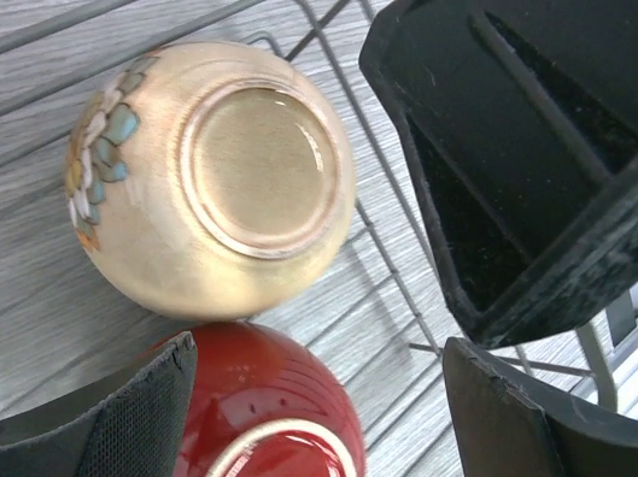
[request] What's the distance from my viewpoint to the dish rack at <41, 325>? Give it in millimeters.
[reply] It's roughly 196 mm from the lens.
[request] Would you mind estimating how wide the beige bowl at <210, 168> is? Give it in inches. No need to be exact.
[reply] I'd estimate 4 in.
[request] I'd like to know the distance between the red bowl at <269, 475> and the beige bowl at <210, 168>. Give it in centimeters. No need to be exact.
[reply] That's roughly 10 cm.
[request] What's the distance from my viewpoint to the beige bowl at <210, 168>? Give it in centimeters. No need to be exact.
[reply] Looks like 15 cm.
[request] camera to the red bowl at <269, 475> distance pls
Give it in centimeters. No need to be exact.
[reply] I'd say 16 cm.
